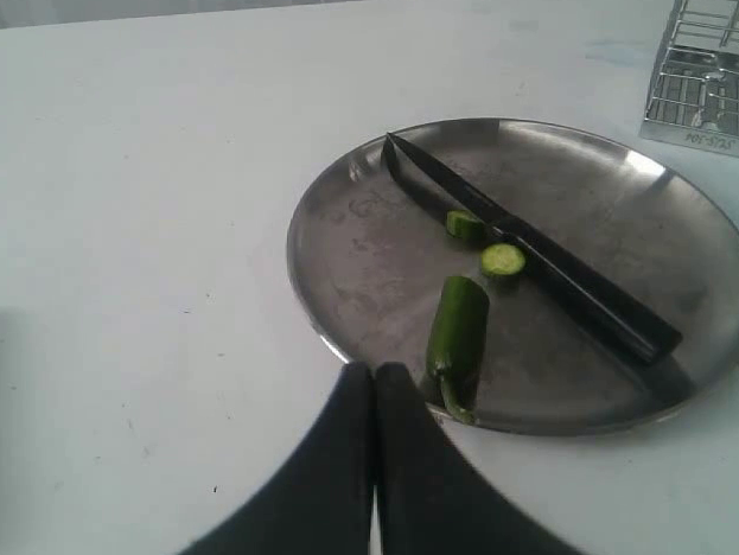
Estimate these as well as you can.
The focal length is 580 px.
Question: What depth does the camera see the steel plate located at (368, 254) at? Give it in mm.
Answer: 340 mm

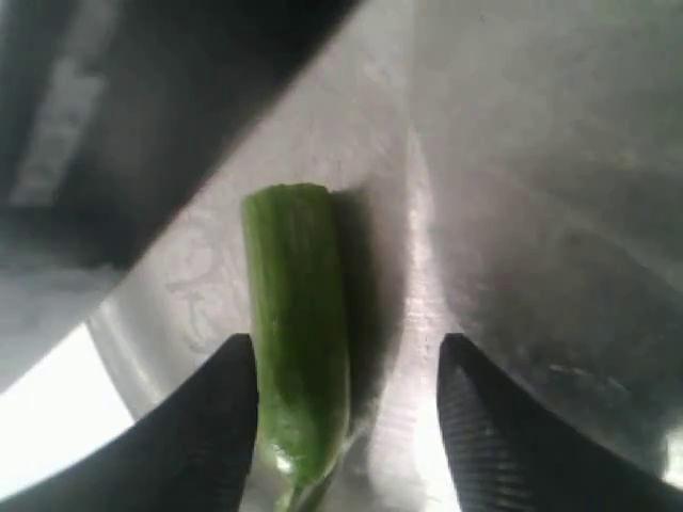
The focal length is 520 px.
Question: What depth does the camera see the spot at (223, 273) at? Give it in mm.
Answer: 173 mm

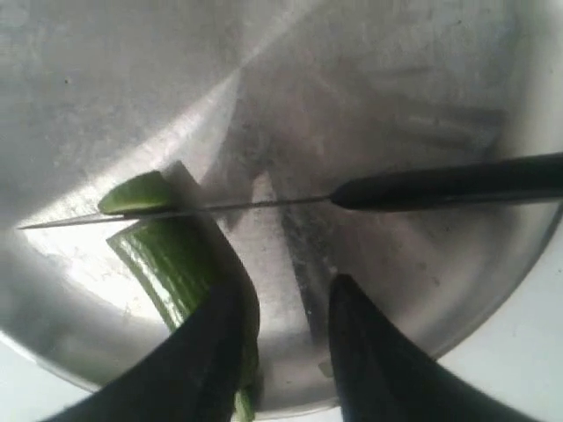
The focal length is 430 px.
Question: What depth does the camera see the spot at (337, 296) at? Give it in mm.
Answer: 103 mm

